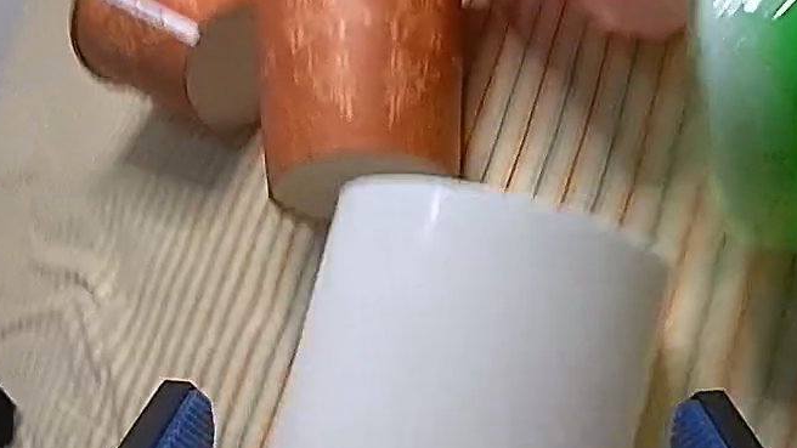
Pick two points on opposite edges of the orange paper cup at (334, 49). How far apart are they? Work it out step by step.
Physical span ≈ 5.6 cm
Edge pixels: (262, 57), (462, 37)
Apparent span = √((462 - 262)² + (57 - 37)²) = 201 px
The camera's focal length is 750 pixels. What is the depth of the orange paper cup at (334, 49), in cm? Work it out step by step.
Distance = focal length × physical span / apparent span = 750 × 5.6 / 201 = 20.9 cm
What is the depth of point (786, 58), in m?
0.115
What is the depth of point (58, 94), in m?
0.405
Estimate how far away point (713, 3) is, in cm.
12.5
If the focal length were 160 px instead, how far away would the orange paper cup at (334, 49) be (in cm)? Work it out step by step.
Distance = focal length × physical span / apparent span = 160 × 5.6 / 201 = 4.5 cm
